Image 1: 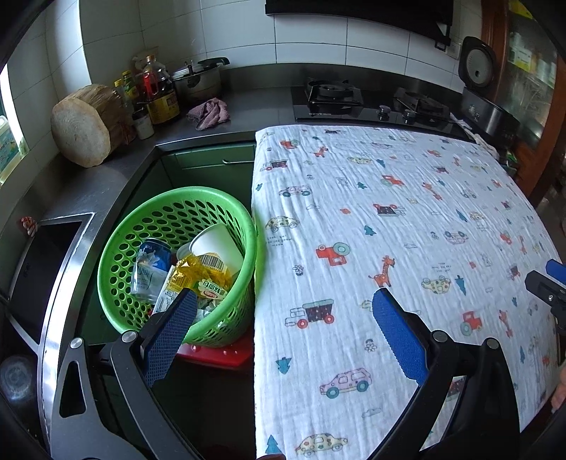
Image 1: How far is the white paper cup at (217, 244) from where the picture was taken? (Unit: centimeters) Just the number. 32.3
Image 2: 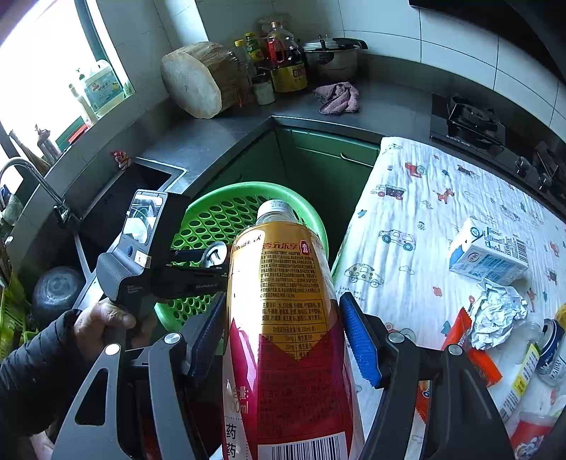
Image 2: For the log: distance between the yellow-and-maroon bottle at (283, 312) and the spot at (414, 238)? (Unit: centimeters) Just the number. 24.1
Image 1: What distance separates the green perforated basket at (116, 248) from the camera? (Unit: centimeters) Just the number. 29.3
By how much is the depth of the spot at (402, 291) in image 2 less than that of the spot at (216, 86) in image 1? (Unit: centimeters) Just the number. 51.6
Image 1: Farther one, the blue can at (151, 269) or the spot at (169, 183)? spot at (169, 183)
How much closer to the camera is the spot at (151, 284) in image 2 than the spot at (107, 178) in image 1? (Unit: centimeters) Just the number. 29.6
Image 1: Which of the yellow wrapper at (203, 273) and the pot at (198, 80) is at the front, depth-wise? yellow wrapper
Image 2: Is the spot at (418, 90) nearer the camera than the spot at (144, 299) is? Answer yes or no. no
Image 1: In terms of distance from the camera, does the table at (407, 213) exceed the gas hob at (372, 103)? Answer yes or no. no
